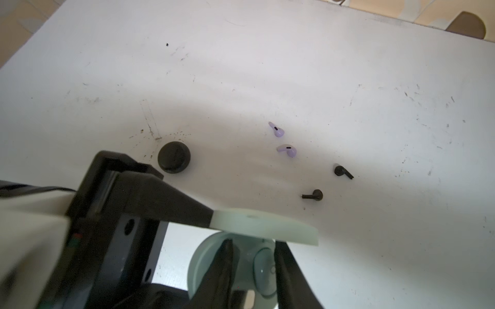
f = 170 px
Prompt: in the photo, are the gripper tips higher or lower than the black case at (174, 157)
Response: lower

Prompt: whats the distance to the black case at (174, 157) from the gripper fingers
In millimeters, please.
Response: 218

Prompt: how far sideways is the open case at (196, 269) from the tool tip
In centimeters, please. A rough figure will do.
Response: left 3

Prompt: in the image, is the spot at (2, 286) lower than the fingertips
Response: yes

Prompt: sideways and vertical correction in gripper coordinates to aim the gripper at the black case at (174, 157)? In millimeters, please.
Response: left 121 / down 44

